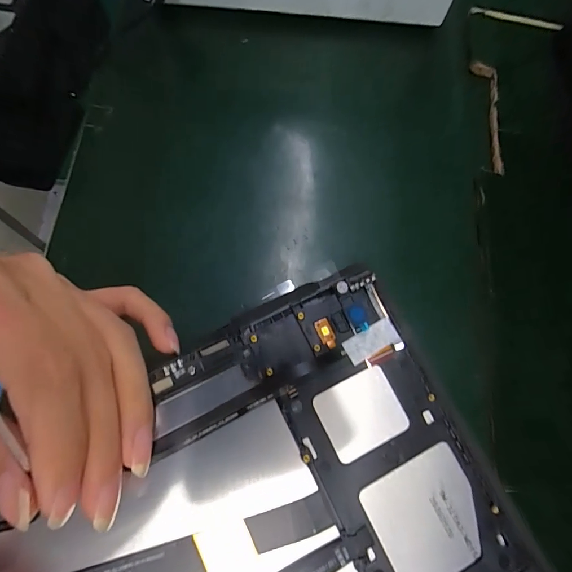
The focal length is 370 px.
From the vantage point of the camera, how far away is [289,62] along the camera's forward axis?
41.4 cm

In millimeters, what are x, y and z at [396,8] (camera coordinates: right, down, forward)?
(109, -274, 365)

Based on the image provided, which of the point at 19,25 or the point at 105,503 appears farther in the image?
the point at 19,25

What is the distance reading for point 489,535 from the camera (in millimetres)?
141

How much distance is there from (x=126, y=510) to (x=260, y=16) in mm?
432

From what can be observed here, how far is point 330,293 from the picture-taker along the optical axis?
15.7 cm

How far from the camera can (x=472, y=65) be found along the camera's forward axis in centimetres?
37.1

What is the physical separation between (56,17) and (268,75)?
0.26 meters

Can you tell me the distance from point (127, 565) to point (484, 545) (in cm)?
13.0

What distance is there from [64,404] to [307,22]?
1.383 ft

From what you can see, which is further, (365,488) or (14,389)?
(365,488)

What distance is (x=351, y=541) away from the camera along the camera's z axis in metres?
0.13

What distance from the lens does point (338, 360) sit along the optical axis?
15.0 centimetres

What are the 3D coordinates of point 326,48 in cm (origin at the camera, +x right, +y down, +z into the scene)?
(4.4, -25.7, 40.2)

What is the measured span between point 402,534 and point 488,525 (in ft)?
0.11

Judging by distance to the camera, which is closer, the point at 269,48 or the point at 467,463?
the point at 467,463

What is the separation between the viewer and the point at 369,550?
5.28 inches

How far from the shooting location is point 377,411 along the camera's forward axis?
0.489 ft

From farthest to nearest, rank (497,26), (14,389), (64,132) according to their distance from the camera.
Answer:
(64,132) > (497,26) > (14,389)

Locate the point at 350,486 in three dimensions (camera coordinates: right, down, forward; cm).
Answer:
(2.4, 7.6, 14.0)

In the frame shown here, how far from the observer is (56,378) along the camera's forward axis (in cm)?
10.5

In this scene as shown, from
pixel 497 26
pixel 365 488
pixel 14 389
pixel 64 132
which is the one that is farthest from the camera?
pixel 64 132

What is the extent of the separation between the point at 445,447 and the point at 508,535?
0.04 metres
